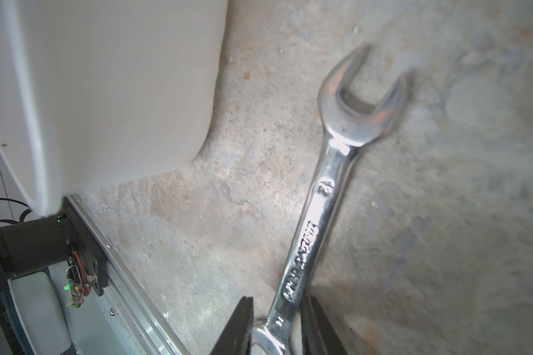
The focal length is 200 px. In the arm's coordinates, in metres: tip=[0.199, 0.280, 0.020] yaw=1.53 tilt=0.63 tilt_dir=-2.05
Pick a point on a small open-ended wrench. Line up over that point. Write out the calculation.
Small open-ended wrench: at (352, 129)
Spot straight below the gripper: (282, 299)
Error right in the picture ≈ 0.027 m
Error up in the picture ≈ 0.072 m
Picture right, in the arm's axes = (cos(yaw), sin(yaw)) = (cos(1.53), sin(1.53)) = (0.041, 0.999)
Picture up, in the arm's axes = (-sin(yaw), cos(yaw)) = (-0.999, 0.041)
Move = error right × picture right + error up × picture up = 0.027 × (0.041, 0.999) + 0.072 × (-0.999, 0.041) = (-0.071, 0.030) m
Target = tip + move = (0.199, 0.280) + (-0.071, 0.030) = (0.128, 0.310) m
Distance to move = √((-0.071)² + 0.030²) = 0.077 m
Lined up already (within 0.02 m)? 0.077 ≥ 0.02, so no
